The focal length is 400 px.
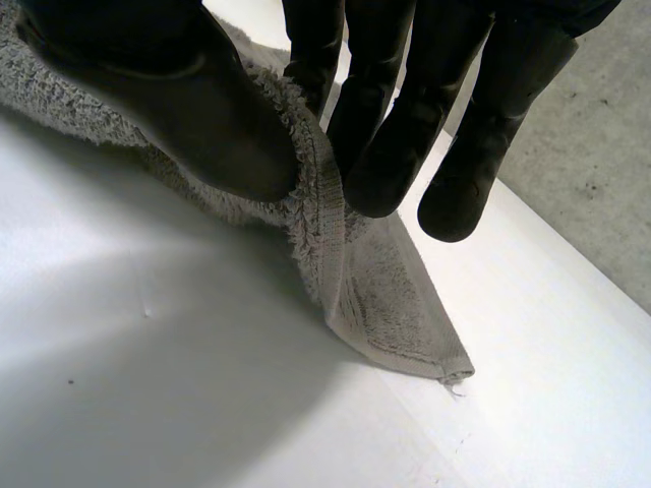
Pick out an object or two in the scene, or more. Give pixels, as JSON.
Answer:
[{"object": "towel", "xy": [376, 296]}]

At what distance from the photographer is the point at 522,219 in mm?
551

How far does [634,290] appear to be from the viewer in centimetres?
55.6

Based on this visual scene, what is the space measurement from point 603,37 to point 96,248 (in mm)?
664

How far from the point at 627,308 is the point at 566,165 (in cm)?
21.4

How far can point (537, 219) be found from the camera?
0.593 metres

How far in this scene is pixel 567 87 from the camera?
56.9 centimetres

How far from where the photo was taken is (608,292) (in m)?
0.522

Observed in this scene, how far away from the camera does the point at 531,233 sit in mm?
526

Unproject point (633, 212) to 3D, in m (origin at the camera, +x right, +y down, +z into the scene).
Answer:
(0.428, -0.038, 0.545)

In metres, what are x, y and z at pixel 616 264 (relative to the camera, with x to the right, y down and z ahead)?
(0.420, 0.034, 0.565)

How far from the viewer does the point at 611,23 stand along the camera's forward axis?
529 millimetres

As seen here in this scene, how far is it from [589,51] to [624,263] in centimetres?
30.0

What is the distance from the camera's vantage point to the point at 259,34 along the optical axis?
52.1 centimetres

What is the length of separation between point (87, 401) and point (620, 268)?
0.665 metres
